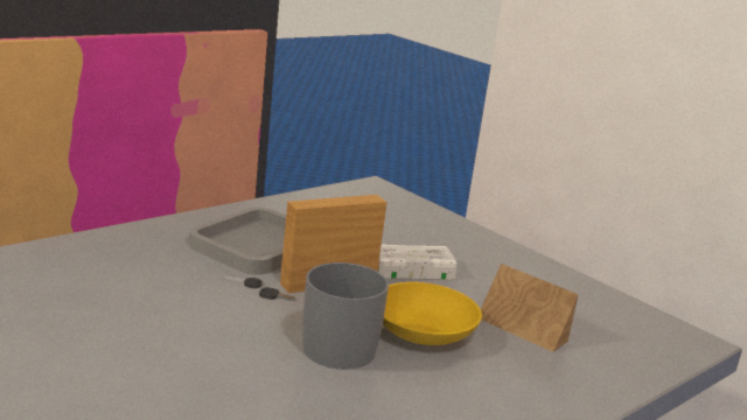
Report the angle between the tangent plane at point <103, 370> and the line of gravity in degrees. 90°
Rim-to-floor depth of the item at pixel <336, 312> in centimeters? 7 centimeters
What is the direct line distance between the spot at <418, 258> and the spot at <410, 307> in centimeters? 9 centimeters
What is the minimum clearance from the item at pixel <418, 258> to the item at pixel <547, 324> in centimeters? 7 centimeters
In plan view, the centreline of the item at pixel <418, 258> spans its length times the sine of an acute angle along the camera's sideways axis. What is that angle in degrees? 76°
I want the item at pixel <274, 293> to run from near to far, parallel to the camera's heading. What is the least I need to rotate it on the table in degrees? 77°
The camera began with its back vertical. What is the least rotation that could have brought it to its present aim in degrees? 21°
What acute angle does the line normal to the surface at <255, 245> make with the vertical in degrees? 0°
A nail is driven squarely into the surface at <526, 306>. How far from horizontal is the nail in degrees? 31°
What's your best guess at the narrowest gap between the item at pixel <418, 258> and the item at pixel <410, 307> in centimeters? 6 centimeters
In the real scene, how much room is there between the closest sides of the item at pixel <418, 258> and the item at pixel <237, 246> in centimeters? 6 centimeters
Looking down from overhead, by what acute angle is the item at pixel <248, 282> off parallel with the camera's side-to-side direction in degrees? 12°
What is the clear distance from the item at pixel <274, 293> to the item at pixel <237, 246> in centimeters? 4 centimeters
